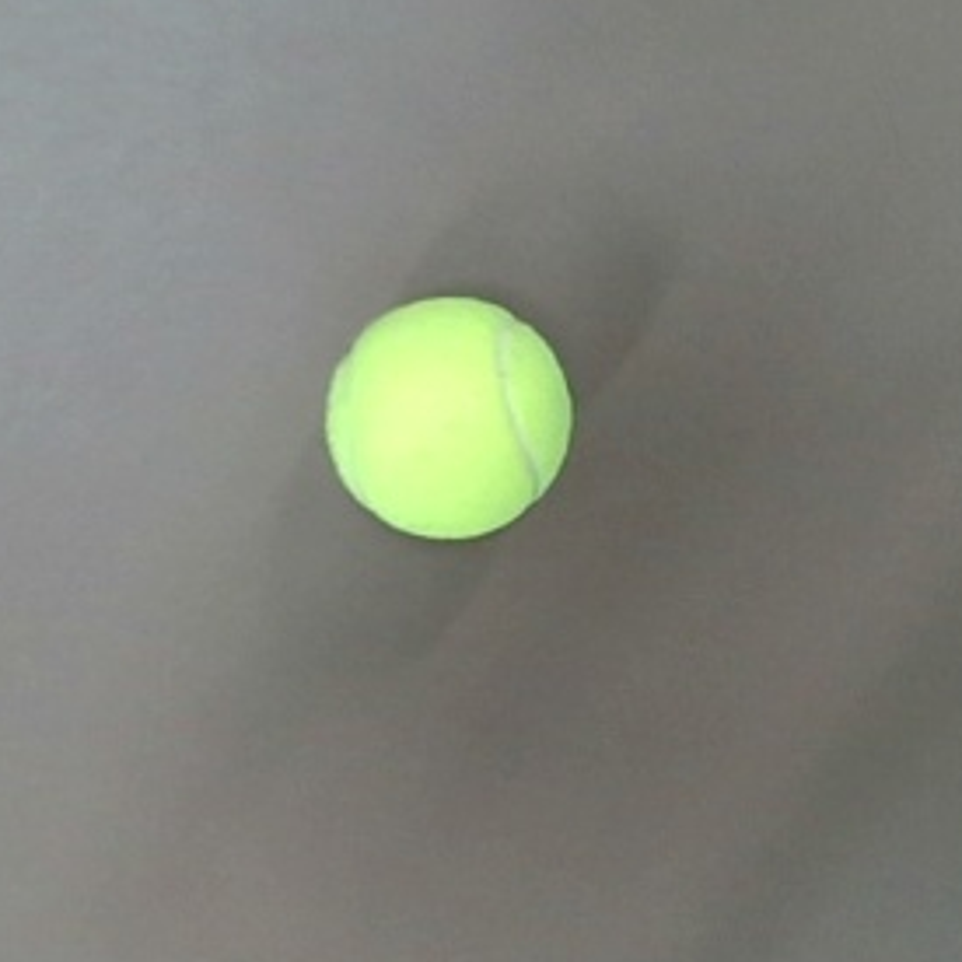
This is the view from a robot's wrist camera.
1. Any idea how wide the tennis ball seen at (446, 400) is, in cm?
6.4 cm
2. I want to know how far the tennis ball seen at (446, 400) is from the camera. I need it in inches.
13.3 in
